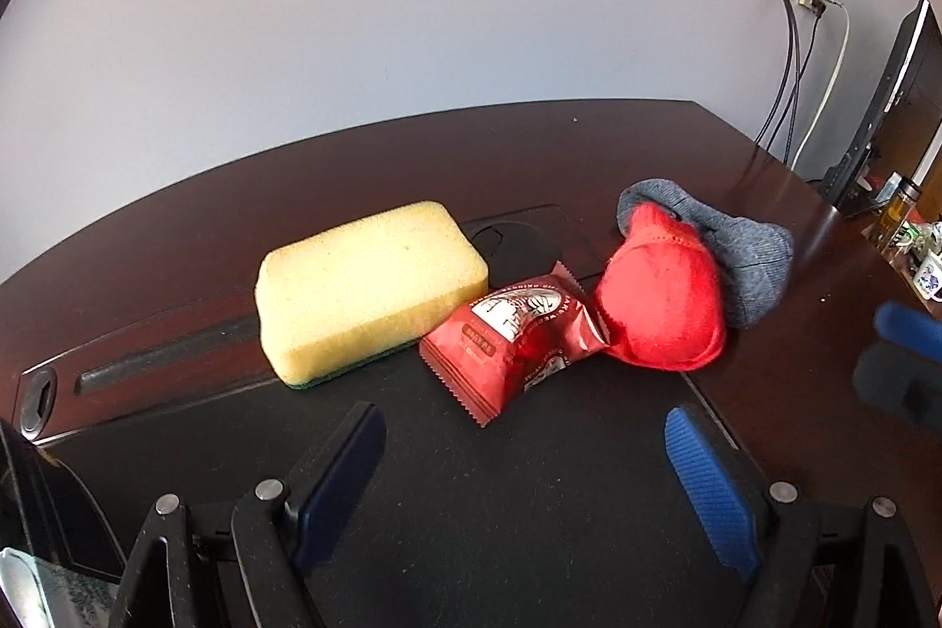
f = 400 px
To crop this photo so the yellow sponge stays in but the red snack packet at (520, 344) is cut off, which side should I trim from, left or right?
right

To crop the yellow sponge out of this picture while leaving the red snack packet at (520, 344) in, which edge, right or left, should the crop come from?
left

